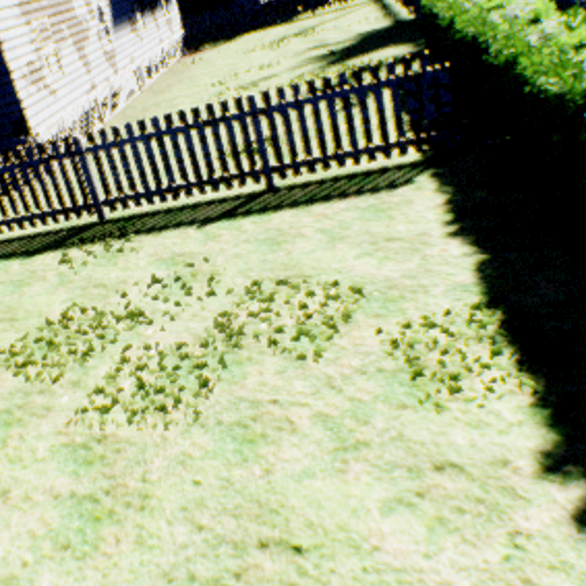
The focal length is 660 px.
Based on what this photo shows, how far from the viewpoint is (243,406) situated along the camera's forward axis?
241 inches

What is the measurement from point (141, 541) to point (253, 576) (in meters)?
0.93

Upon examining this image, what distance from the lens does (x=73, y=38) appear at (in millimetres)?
18309

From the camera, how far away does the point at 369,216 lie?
9.44 metres

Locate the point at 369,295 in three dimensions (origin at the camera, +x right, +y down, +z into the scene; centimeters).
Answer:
(76, 0, 752)

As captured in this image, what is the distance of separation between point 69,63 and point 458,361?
51.4 ft

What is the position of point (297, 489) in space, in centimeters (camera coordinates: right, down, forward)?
(-2, 145, 514)

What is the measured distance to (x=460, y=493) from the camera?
491 cm

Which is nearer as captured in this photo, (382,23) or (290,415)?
(290,415)

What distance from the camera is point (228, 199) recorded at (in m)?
11.3

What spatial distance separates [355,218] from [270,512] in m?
5.30

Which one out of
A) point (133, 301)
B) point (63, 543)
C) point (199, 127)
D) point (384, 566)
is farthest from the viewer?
point (199, 127)

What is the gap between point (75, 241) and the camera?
36.0ft

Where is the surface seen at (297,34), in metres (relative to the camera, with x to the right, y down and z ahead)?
(0.04, -11.44, 29.00)

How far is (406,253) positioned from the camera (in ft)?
27.0

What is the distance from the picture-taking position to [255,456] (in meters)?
5.52

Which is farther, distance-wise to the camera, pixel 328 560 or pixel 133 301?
pixel 133 301

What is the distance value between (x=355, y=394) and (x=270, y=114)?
6177 mm

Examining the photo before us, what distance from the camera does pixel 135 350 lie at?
7327 mm

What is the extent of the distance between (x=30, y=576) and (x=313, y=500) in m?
2.15

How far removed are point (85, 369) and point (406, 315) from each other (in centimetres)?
346

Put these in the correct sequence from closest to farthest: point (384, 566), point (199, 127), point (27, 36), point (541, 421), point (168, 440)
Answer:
1. point (384, 566)
2. point (541, 421)
3. point (168, 440)
4. point (199, 127)
5. point (27, 36)

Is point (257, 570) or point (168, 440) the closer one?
point (257, 570)
